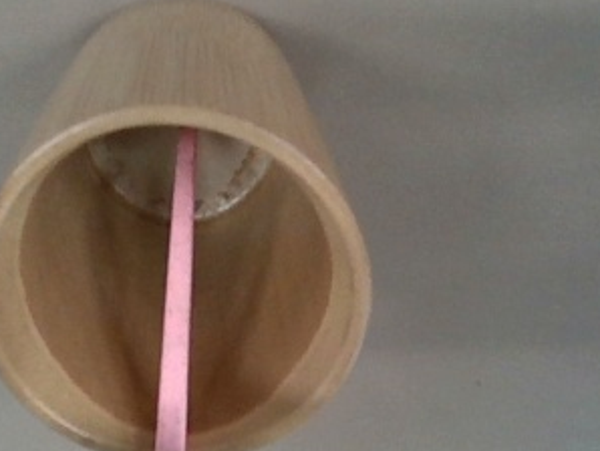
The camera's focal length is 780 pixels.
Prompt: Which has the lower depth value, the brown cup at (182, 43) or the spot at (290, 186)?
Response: Should be the brown cup at (182, 43).

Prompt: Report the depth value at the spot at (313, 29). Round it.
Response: Approximately 26 centimeters.

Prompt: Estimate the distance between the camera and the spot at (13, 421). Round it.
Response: It's about 32 centimeters away.

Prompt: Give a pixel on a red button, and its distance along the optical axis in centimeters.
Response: The camera can't see the red button from here.

